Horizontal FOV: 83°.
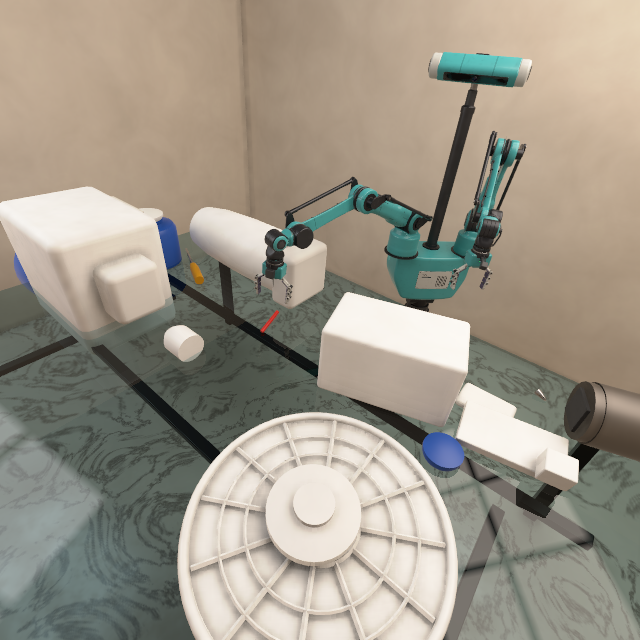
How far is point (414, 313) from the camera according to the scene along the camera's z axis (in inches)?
47.66

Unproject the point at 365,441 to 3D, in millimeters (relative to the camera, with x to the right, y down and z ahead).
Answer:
(136, 364, 1077)

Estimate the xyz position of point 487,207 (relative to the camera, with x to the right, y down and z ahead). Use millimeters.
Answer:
(643, -432, 1382)

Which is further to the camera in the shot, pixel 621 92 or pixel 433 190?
pixel 433 190

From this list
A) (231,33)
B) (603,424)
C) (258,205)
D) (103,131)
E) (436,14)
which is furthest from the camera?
(258,205)

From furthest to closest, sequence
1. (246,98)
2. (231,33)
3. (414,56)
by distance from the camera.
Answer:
(246,98), (231,33), (414,56)

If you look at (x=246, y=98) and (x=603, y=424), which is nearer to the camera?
(x=603, y=424)

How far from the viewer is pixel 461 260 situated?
5.950ft

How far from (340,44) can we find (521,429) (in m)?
2.64

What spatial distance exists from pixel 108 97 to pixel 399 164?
2.01m

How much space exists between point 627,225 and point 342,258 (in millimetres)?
1968

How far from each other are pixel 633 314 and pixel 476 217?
4.678ft

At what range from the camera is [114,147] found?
8.320 feet

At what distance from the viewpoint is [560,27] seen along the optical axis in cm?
175.6

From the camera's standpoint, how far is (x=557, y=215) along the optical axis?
82.46 inches

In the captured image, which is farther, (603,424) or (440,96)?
(440,96)

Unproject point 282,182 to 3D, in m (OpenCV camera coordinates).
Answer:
(-0.347, -1.271, 3.324)

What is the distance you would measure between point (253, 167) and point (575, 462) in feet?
11.13

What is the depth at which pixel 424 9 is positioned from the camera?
2.07 metres

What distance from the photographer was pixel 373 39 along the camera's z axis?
90.93 inches

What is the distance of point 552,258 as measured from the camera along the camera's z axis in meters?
2.21

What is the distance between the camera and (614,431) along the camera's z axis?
98.5 centimetres

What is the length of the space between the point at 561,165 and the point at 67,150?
9.838 ft
